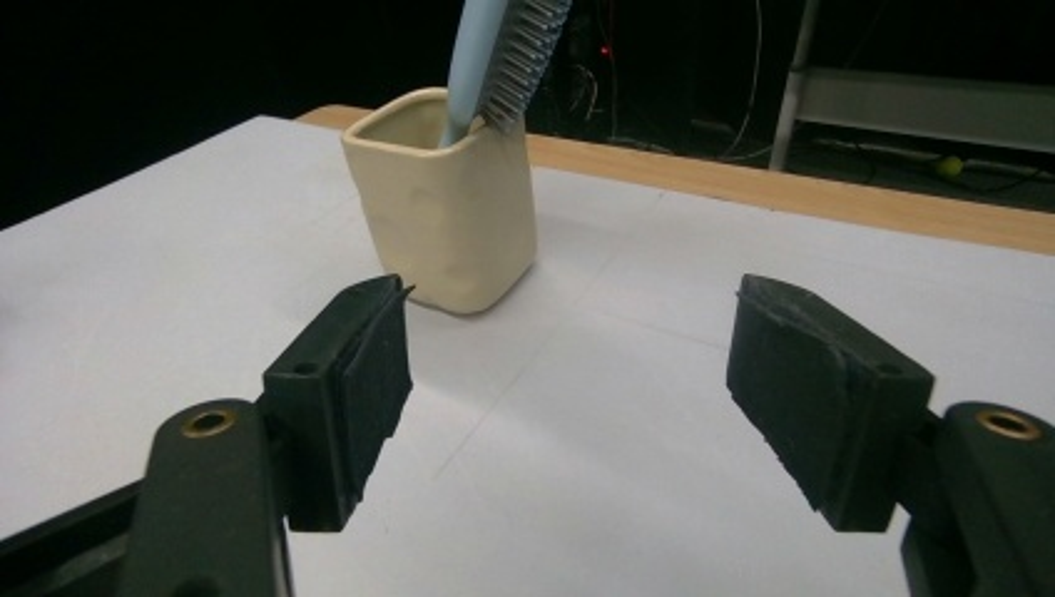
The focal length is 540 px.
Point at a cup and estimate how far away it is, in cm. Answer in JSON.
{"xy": [449, 200], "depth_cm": 26.8}
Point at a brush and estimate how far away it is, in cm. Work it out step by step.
Pixel: (506, 28)
Edges: (451, 62), (539, 80)
Span in the image = sqrt((539 - 451)^2 + (80 - 62)^2) = 90 px
Real span ≈ 4.1 cm
Distance = focal length * real span / span in the image = 540 * 4.1 / 90 = 24.6 cm
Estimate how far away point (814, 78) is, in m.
1.422
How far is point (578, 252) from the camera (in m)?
0.367
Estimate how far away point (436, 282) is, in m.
0.307
